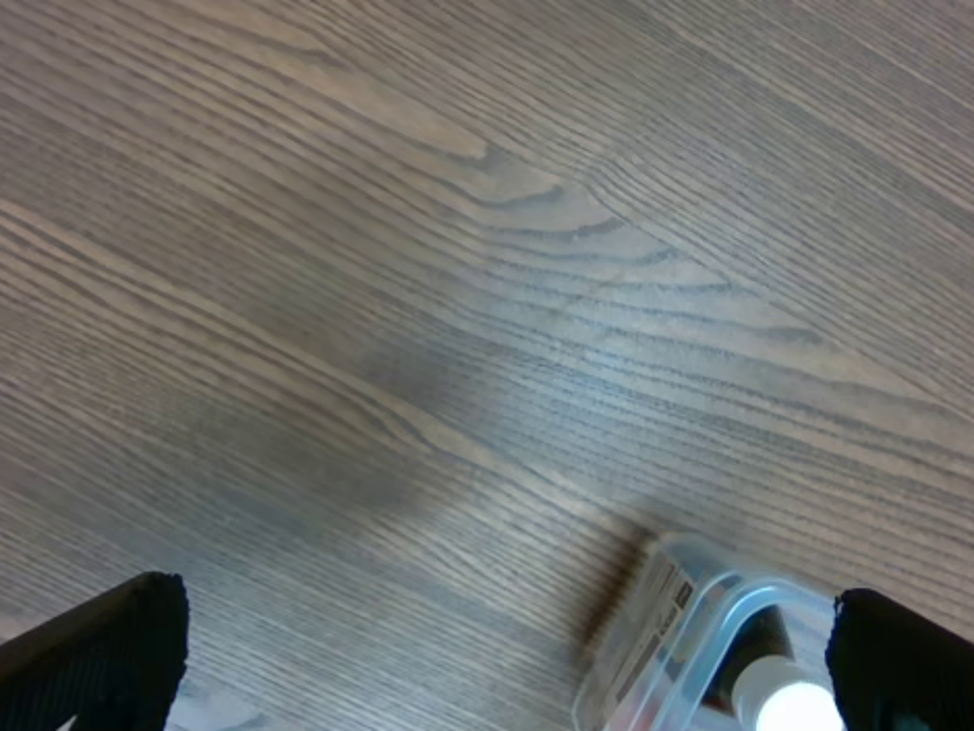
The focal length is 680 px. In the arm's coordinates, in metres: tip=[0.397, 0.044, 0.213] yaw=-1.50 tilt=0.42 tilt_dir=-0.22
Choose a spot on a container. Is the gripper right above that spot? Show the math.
Container: at (699, 593)
Where the gripper would land: (443, 424)
Error right in the picture ~ 0.093 m
Error up in the picture ~ -0.055 m
Picture right, in the arm's axes = (cos(yaw), sin(yaw)) = (cos(-1.50), sin(-1.50)) = (0.071, -0.997)
Picture up, in the arm's axes = (-sin(yaw), cos(yaw)) = (0.997, 0.071)
Move = error right * picture right + error up * picture up = 0.093 * (0.071, -0.997) + (-0.055) * (0.997, 0.071) = (-0.048, -0.097) m
New position = tip + move = (0.397, 0.044) + (-0.048, -0.097) = (0.349, -0.053) m
Distance to move = sqrt((-0.048)**2 + (-0.097)**2) = 0.108 m
Lined up (within 0.02 m)? 0.108 >= 0.02, so no
